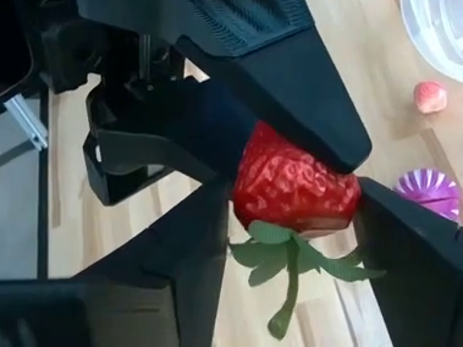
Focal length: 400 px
Q1. What's the fingertip-to-target distance if the target is the red toy strawberry at x=295, y=199 in cm?
A1. 1.6 cm

